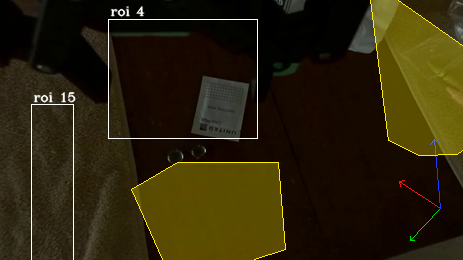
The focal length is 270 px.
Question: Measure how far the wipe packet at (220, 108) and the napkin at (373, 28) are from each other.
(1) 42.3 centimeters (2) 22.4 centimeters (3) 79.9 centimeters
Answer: (2)

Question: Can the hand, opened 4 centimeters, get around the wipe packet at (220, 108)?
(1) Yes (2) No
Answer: (2)

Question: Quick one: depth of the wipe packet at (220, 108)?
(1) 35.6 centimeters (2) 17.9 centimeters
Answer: (1)

